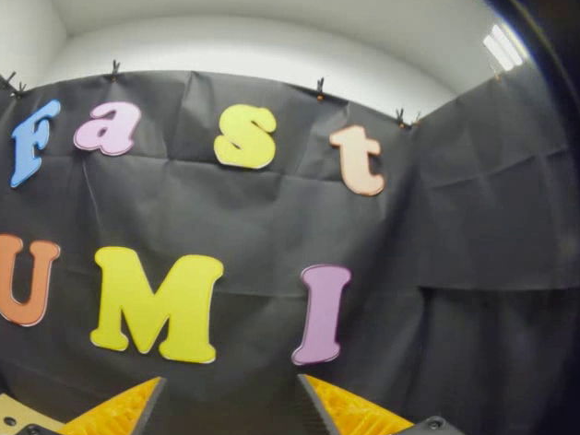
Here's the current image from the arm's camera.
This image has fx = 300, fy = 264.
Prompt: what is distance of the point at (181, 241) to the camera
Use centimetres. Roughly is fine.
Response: 75 centimetres

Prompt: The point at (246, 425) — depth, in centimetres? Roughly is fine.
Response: 67 centimetres

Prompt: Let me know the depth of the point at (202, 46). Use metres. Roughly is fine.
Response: 1.13 metres

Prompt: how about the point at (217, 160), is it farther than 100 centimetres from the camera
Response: No

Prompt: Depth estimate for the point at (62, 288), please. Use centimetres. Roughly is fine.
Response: 66 centimetres

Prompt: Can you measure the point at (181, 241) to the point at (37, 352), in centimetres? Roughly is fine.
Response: 62 centimetres

